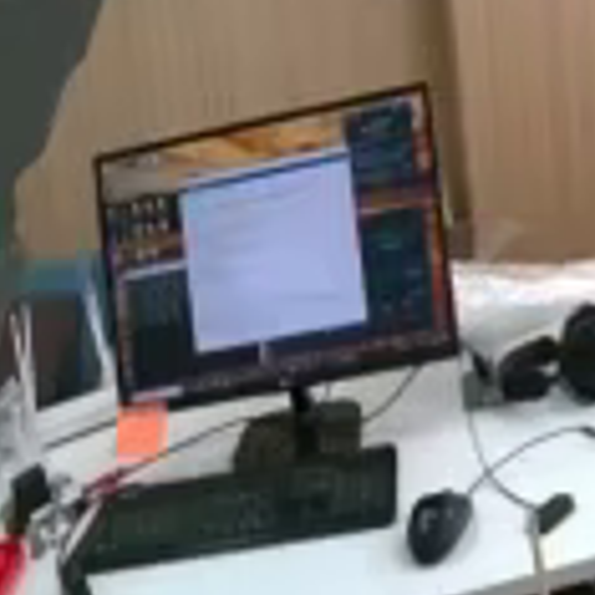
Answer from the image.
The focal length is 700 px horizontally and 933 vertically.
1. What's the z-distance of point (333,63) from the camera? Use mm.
2643 millimeters
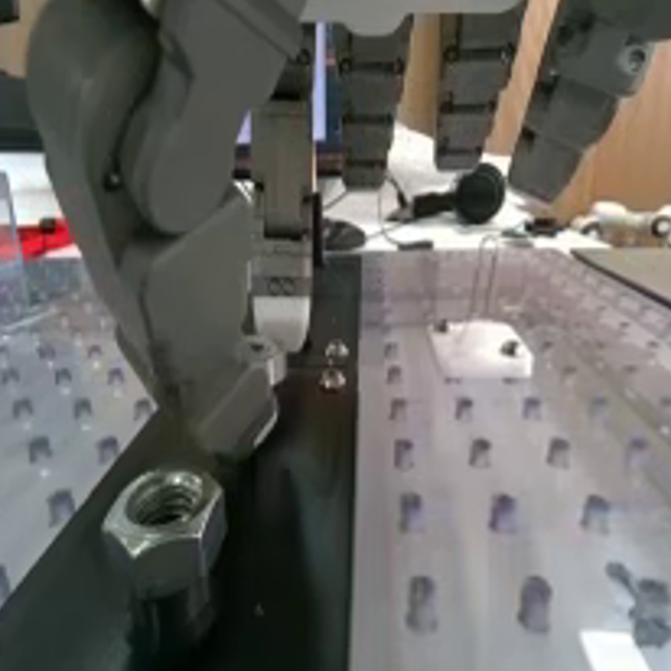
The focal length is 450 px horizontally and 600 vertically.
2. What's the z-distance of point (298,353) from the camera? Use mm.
187 millimeters
